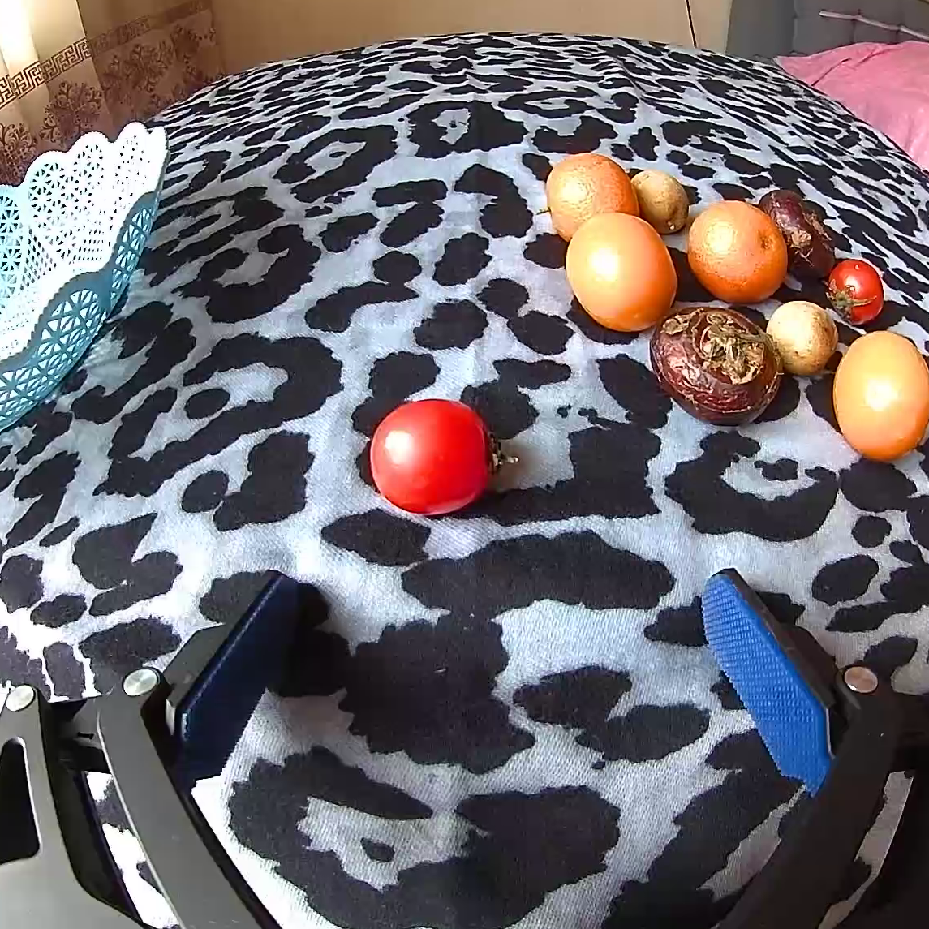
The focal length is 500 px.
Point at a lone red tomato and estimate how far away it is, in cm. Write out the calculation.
Location: (431, 456)
Endpoints: (376, 489), (485, 425)
Apparent size = sqrt((485 - 376)**2 + (489 - 425)**2) = 126 px
Actual size ~ 3.0 cm
Distance = focal length * actual size / apparent size = 500 * 3.0 / 126 = 11.9 cm
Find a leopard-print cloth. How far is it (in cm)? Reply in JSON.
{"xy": [420, 716], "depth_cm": 9.3}
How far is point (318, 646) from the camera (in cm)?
10.3
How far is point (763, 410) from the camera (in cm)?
13.3
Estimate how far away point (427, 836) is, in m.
0.079
